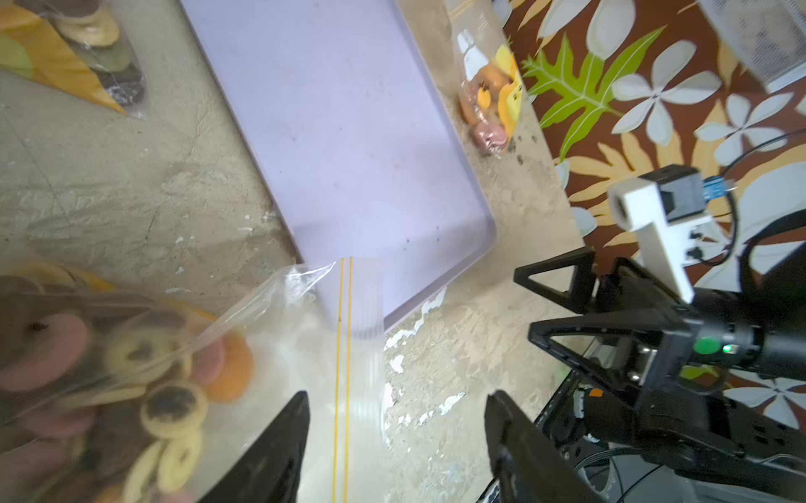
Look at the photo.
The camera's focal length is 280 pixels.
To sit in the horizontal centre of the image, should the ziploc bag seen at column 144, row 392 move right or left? right
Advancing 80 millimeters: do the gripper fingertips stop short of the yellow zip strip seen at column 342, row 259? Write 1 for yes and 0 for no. 1
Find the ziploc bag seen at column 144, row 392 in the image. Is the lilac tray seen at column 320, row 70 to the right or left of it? right
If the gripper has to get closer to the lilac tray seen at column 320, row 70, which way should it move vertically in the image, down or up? up
